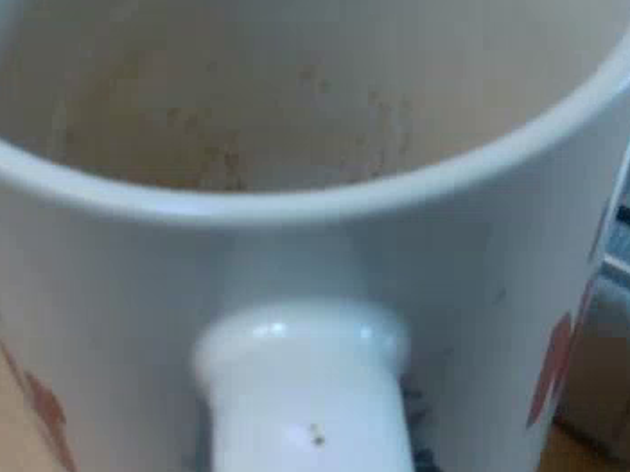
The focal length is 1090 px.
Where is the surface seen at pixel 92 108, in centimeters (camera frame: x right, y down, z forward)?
(-3.1, -1.8, 15.3)

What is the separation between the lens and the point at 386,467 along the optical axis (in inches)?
3.45

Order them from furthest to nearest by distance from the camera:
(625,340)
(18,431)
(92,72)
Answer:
(18,431)
(625,340)
(92,72)

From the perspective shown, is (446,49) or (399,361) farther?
(446,49)

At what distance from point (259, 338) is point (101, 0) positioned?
6.9cm

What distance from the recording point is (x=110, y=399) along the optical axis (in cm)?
11.7

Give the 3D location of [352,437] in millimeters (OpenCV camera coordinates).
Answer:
(3, 16, 89)

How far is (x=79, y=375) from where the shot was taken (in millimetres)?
117

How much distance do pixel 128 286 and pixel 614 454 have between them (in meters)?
0.224

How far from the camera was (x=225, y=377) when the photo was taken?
0.096m

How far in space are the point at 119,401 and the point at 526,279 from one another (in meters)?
0.045

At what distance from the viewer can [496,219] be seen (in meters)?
0.101

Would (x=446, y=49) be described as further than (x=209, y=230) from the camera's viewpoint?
Yes

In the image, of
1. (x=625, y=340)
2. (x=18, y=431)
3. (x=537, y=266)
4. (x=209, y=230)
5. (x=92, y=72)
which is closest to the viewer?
(x=209, y=230)

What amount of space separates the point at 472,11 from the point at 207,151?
0.044 metres

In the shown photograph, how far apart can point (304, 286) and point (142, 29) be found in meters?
0.068

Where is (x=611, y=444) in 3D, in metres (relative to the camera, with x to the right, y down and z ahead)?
(0.078, 0.055, 0.289)

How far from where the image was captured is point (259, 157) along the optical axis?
0.563 ft

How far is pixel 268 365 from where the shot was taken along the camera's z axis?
95mm

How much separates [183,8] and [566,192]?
0.069m

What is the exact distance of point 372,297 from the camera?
0.330 feet

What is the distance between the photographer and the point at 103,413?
0.121m

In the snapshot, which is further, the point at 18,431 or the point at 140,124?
the point at 18,431
